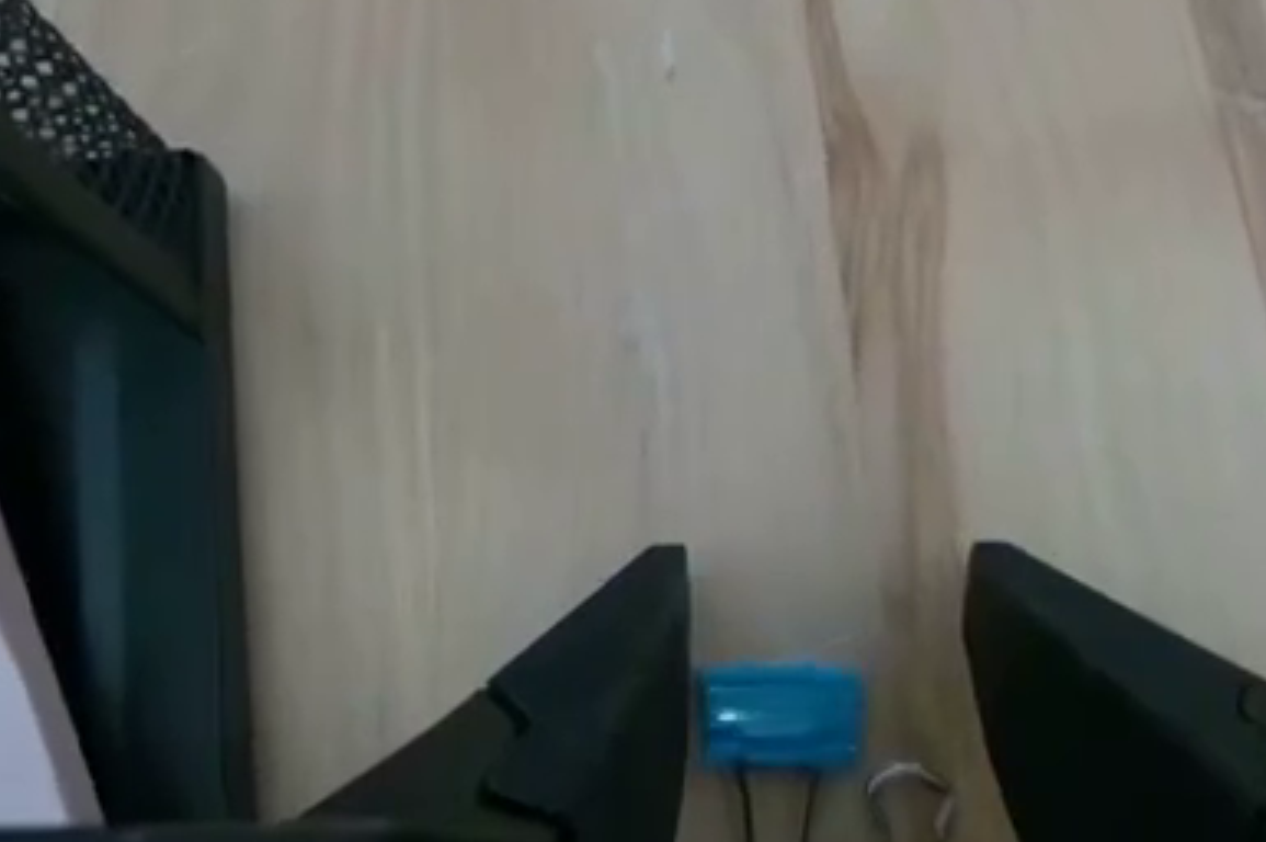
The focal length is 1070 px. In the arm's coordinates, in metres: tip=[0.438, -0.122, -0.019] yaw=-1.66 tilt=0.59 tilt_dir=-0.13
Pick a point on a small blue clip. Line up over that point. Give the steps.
Small blue clip: at (780, 708)
Where the gripper would land: (813, 586)
Gap right in the image ≈ -0.005 m
Gap up in the image ≈ -0.012 m
Image right, in the arm's axes = (cos(yaw), sin(yaw)) = (cos(-1.66), sin(-1.66)) = (-0.089, -0.996)
Image up, in the arm's axes = (-sin(yaw), cos(yaw)) = (0.996, -0.089)
Move = gap right × image right + gap up × image up = -0.005 × (-0.089, -0.996) + (-0.012) × (0.996, -0.089) = (-0.012, 0.006) m
New position = tip + move = (0.438, -0.122) + (-0.012, 0.006) = (0.426, -0.116) m
Distance to move = √((-0.012)² + 0.006²) = 0.013 m
Lined up already (within 0.02 m)? 0.013 < 0.02, so yes
